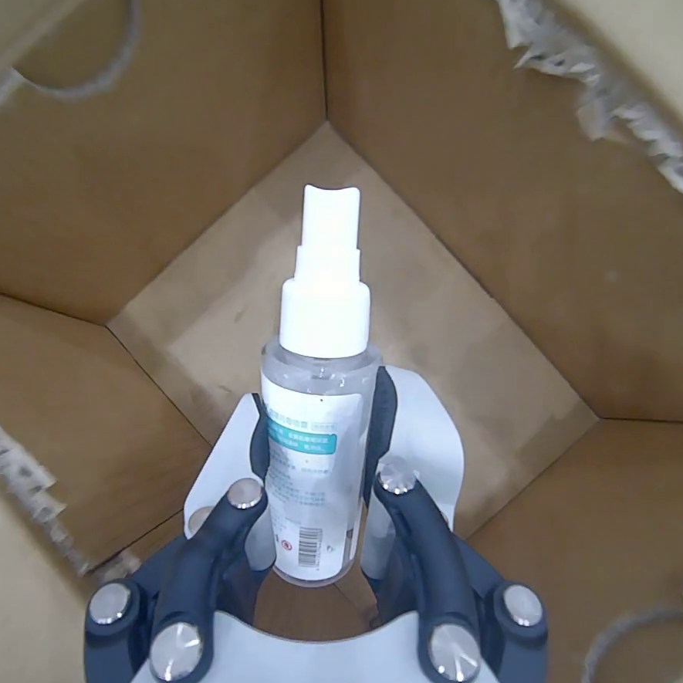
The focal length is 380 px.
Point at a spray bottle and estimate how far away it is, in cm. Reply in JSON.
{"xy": [322, 364], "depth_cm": 10.7}
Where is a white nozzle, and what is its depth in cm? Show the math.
Pixel: (325, 316)
Edge pixels: (322, 357), (333, 190)
Size in the image = √((333 − 322)² + (357 − 190)²) = 167 px
Actual size ≈ 4.5 cm
Depth = focal length × actual size ÷ size in the image = 380 × 4.5 ÷ 167 = 10.2 cm
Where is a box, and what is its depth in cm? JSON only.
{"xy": [82, 265], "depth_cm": 21.2}
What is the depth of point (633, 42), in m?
0.10
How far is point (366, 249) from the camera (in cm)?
26.5
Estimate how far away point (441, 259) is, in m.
0.27
